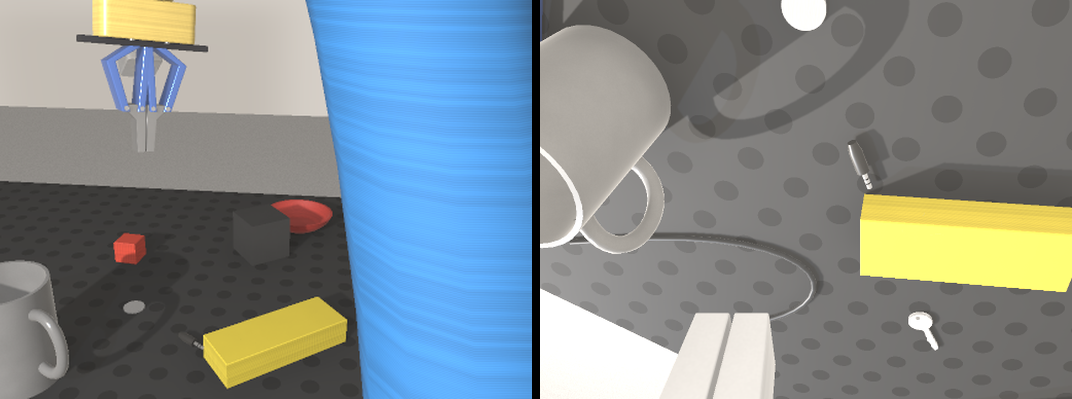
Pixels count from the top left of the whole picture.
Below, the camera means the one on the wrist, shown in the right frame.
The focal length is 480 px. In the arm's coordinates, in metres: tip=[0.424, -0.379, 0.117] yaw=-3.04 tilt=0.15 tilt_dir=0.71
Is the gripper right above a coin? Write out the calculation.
Coin: at (803, 6)
Spot straight below the gripper: (843, 43)
Offset right in the image ≈ -0.020 m
Offset up in the image ≈ 0.019 m
Image right, in the arm's axes = (cos(yaw), sin(yaw)) = (cos(-3.04), sin(-3.04)) = (-0.995, -0.101)
Image up, in the arm's axes = (-sin(yaw), cos(yaw)) = (0.101, -0.995)
Move = offset right · image right + offset up · image up = -0.020 · (-0.995, -0.101) + 0.019 · (0.101, -0.995) = (0.022, -0.017) m
Goal = tip + move = (0.424, -0.379) + (0.022, -0.017) = (0.446, -0.396) m
Distance to move = √(0.022² + (-0.017)²) = 0.028 m
Lined up (within 0.02 m)? 0.028 ≥ 0.02, so no
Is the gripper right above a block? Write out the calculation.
Block: at (970, 242)
Spot straight below the gripper: (843, 43)
Offset right in the image ≈ 0.084 m
Offset up in the image ≈ -0.113 m
Image right, in the arm's axes = (cos(yaw), sin(yaw)) = (cos(-3.04), sin(-3.04)) = (-0.995, -0.101)
Image up, in the arm's axes = (-sin(yaw), cos(yaw)) = (0.101, -0.995)
Move = offset right · image right + offset up · image up = 0.084 · (-0.995, -0.101) + (-0.113) · (0.101, -0.995) = (-0.095, 0.104) m
Goal = tip + move = (0.424, -0.379) + (-0.095, 0.104) = (0.329, -0.275) m
Distance to move = √((-0.095)² + 0.104²) = 0.141 m
Lined up (within 0.02 m)? 0.141 ≥ 0.02, so no
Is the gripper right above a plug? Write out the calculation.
Plug: at (859, 161)
Spot straight below the gripper: (843, 43)
Offset right in the image ≈ 0.011 m
Offset up in the image ≈ -0.071 m
Image right, in the arm's axes = (cos(yaw), sin(yaw)) = (cos(-3.04), sin(-3.04)) = (-0.995, -0.101)
Image up, in the arm's axes = (-sin(yaw), cos(yaw)) = (0.101, -0.995)
Move = offset right · image right + offset up · image up = 0.011 · (-0.995, -0.101) + (-0.071) · (0.101, -0.995) = (-0.018, 0.070) m
Goal = tip + move = (0.424, -0.379) + (-0.018, 0.070) = (0.406, -0.309) m
Distance to move = √((-0.018)² + 0.070²) = 0.072 m
Lined up (within 0.02 m)? 0.072 ≥ 0.02, so no
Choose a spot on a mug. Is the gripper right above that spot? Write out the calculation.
Mug: at (586, 135)
Spot straight below the gripper: (843, 43)
Offset right in the image ≈ -0.112 m
Offset up in the image ≈ -0.021 m
Image right, in the arm's axes = (cos(yaw), sin(yaw)) = (cos(-3.04), sin(-3.04)) = (-0.995, -0.101)
Image up, in the arm's axes = (-sin(yaw), cos(yaw)) = (0.101, -0.995)
Move = offset right · image right + offset up · image up = -0.112 · (-0.995, -0.101) + (-0.021) · (0.101, -0.995) = (0.109, 0.032) m
Goal = tip + move = (0.424, -0.379) + (0.109, 0.032) = (0.533, -0.347) m
Distance to move = √(0.109² + 0.032²) = 0.114 m
Lined up (within 0.02 m)? 0.114 ≥ 0.02, so no
